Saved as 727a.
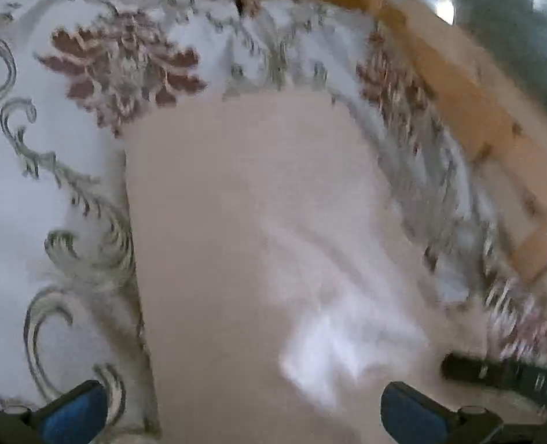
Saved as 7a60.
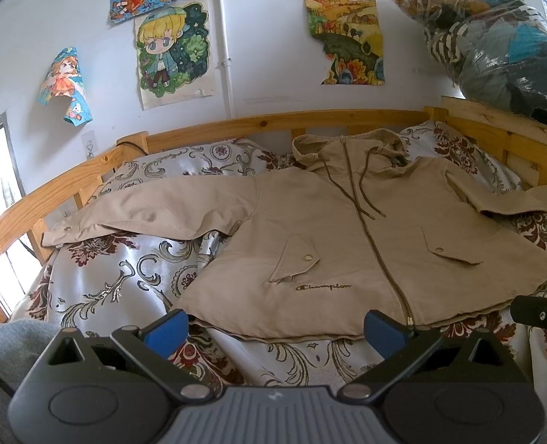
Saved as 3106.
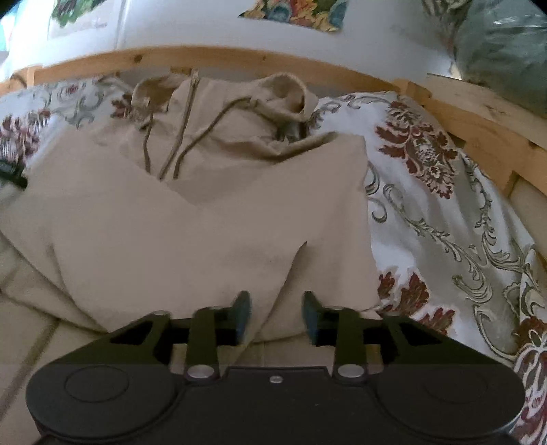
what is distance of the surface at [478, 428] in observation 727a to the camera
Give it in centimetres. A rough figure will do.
about 8 cm
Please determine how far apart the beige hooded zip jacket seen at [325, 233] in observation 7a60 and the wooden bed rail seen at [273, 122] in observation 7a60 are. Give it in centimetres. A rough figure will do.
about 47 cm
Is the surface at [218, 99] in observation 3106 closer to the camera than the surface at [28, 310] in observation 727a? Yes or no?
no
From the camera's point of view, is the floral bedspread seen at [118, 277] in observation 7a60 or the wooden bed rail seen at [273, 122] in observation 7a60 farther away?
the wooden bed rail
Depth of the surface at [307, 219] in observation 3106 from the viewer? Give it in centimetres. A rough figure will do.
about 23 cm
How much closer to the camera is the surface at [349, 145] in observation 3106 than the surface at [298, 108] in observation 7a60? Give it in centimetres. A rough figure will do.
60 cm
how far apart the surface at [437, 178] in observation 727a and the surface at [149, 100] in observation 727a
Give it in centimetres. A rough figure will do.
about 41 cm
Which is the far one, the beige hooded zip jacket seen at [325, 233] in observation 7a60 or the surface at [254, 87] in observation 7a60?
the surface at [254, 87] in observation 7a60
